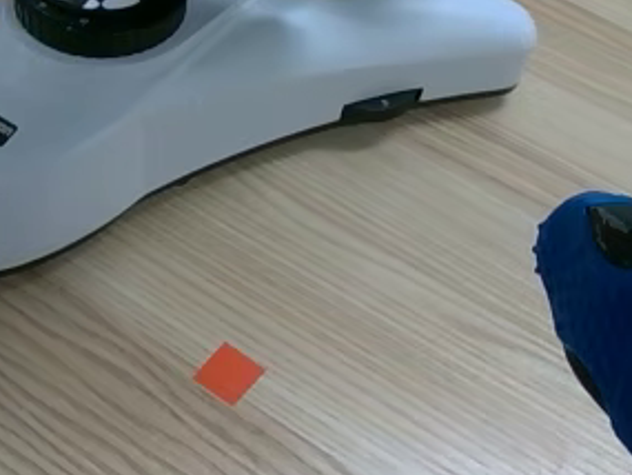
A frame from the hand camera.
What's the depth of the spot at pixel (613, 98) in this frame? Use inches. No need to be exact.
18
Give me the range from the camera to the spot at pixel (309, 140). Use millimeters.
406
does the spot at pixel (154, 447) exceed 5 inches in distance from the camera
yes
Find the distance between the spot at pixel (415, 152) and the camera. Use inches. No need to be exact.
16
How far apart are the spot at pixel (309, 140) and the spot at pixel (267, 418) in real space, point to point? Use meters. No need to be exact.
0.14
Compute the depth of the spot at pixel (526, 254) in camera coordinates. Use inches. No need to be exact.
15
